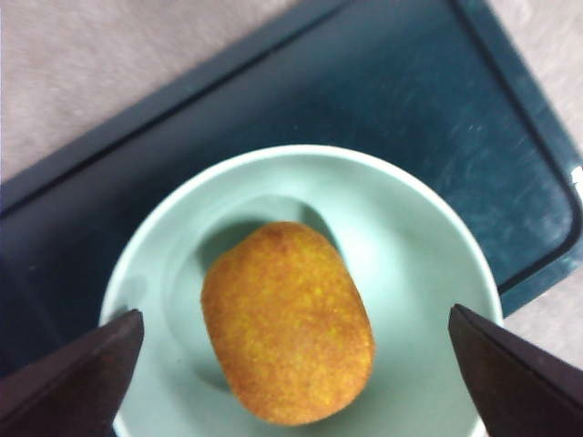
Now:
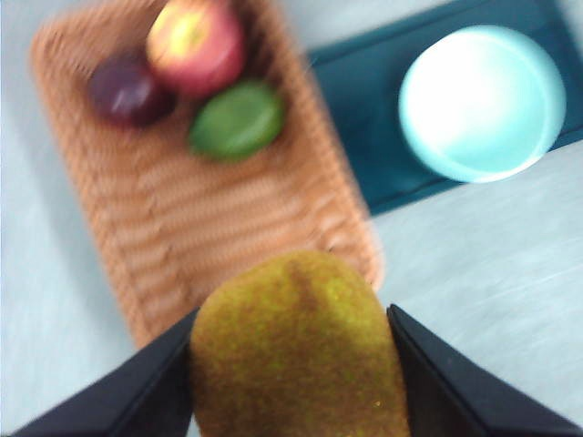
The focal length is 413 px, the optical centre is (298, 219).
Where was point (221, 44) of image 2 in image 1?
out of view
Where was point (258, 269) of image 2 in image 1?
moved
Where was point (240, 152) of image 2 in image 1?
out of view
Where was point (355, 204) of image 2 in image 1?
out of view
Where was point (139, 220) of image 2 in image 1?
out of view
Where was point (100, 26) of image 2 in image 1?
out of view
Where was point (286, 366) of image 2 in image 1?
moved
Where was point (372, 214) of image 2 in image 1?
out of view
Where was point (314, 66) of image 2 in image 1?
out of view
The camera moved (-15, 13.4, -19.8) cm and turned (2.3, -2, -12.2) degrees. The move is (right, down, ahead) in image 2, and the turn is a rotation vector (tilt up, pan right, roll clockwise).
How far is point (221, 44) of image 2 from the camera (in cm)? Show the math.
Same point in image 1: out of view, so can't triangulate
Depth ~ 30.6 cm
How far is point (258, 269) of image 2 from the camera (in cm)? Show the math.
Same point in image 1: it moved, so can't triangulate
Depth ~ 10.4 cm
